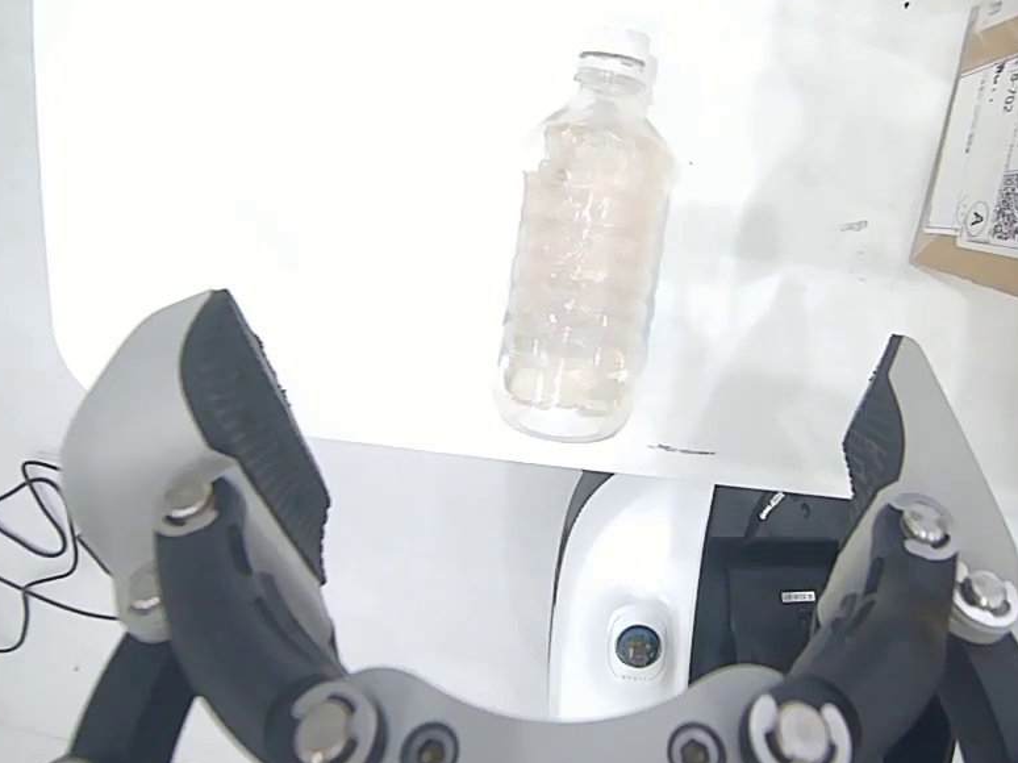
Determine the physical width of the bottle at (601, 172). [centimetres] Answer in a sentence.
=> A gripper closing on the bottle at (601, 172) needs an opening of about 6 cm.
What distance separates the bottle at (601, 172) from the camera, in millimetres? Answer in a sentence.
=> The camera is separated from the bottle at (601, 172) by 264 mm.
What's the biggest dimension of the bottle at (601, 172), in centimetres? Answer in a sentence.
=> Tip to tip, the bottle at (601, 172) measures about 20 cm.
